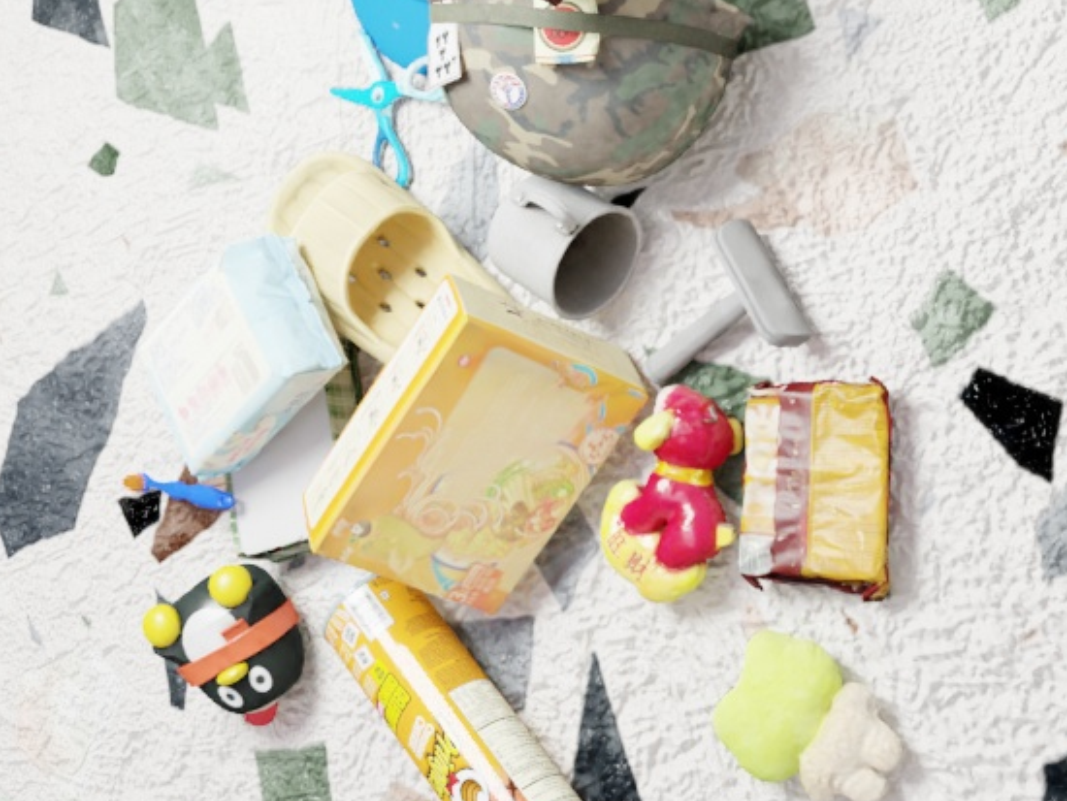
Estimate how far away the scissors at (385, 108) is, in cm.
133.8
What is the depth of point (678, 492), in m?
1.094
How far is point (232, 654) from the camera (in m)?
1.252
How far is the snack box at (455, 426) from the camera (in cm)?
117.0
